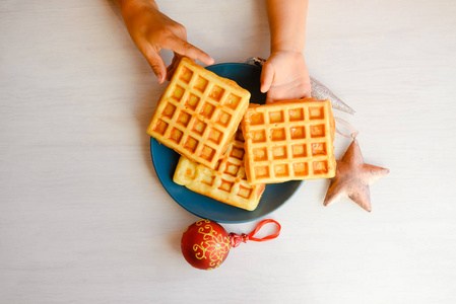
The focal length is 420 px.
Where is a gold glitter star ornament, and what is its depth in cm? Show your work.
Location: (353, 178)
Edge pixels: (346, 197), (359, 145)
Size in the image = √((359 - 346)² + (197 - 145)²) = 54 px
True size ≈ 7.2 cm
Distance = focal length × true size / size in the image = 420 × 7.2 / 54 = 56.0 cm
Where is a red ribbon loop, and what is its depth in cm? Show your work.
Location: (251, 235)
Edge pixels: (231, 241), (280, 226)
Size in the image = √((280 - 231)² + (241 - 226)²) = 51 px
True size ≈ 7.0 cm
Distance = focal length × true size / size in the image = 420 × 7.0 / 51 = 57.6 cm
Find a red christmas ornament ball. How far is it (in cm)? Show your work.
Location: (205, 244)
Edge pixels: (199, 221), (211, 269)
Size in the image = √((211 - 199)² + (269 - 221)²) = 49 px
True size ≈ 6.2 cm
Distance = focal length × true size / size in the image = 420 × 6.2 / 49 = 53.1 cm
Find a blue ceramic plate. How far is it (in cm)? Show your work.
Location: (207, 203)
Edge pixels: (213, 219), (236, 63)
Size in the image = √((236 - 213)² + (219 - 63)²) = 158 px
True size ≈ 21.2 cm
Distance = focal length × true size / size in the image = 420 × 21.2 / 158 = 56.4 cm
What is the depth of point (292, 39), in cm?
57.1
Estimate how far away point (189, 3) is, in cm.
61.1
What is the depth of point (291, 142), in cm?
54.6
